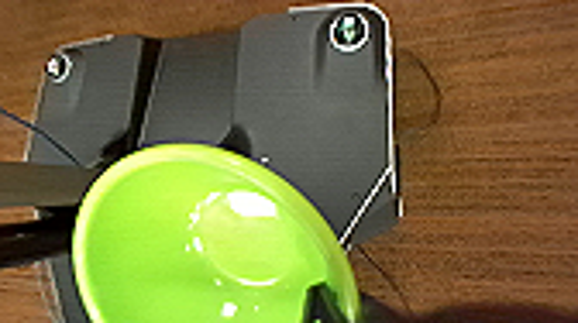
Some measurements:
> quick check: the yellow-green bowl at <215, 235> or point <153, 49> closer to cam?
the yellow-green bowl at <215, 235>
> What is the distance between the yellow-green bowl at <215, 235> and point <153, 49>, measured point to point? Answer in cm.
about 53.2cm
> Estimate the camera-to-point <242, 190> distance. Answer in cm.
about 15.4cm
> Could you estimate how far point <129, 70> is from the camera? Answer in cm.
about 55.8cm
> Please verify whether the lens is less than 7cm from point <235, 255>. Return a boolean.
false
